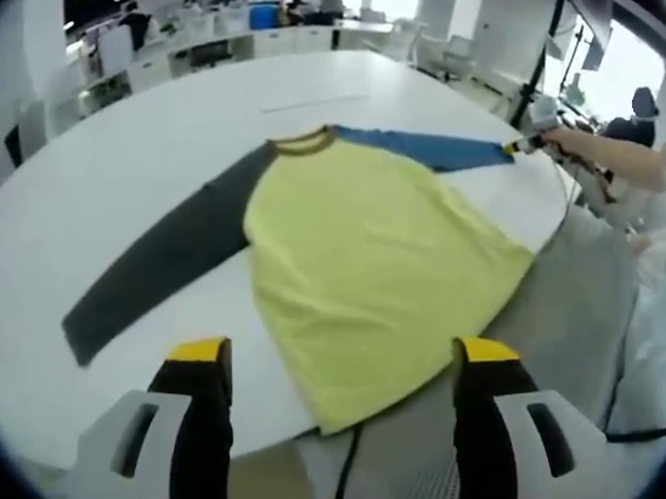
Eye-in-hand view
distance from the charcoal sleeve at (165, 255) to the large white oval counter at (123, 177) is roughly 261mm
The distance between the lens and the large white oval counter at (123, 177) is 371mm.
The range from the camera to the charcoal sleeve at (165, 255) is 287mm.
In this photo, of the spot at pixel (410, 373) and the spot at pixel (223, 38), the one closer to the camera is the spot at pixel (410, 373).
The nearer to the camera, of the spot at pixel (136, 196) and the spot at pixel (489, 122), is the spot at pixel (136, 196).
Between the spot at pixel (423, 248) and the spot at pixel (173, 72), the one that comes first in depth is the spot at pixel (423, 248).
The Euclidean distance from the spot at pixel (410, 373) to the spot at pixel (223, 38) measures 2538mm.
